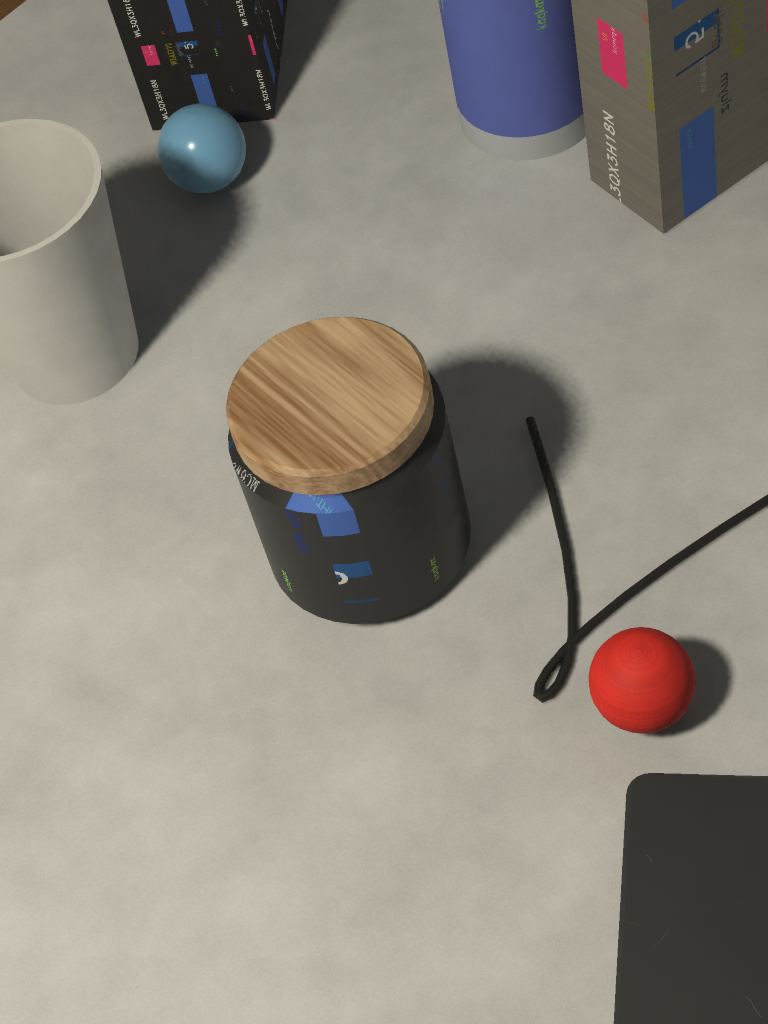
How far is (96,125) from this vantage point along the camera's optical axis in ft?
3.287

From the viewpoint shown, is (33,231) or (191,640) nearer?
(191,640)

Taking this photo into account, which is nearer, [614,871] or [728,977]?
[728,977]

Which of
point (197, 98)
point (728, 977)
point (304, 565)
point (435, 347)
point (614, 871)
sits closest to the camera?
point (728, 977)

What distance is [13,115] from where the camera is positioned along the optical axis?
40.05 inches

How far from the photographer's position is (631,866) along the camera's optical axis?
696mm

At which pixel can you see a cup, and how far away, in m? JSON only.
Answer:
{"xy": [63, 275], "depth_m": 0.818}

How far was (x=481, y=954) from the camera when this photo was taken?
699 mm

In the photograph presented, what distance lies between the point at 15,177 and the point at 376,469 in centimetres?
25.7

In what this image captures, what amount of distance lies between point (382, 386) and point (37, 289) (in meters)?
0.175

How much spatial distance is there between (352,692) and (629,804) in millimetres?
124

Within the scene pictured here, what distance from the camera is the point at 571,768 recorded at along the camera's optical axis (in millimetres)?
737

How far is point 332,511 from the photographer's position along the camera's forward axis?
0.724m

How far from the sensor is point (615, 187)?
903mm

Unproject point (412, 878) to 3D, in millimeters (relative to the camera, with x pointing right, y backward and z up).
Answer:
(11, -721, -136)

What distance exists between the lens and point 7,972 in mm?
725

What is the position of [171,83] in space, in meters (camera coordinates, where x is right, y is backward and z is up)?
(-0.105, -0.965, 0.212)

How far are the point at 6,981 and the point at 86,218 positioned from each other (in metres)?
0.309
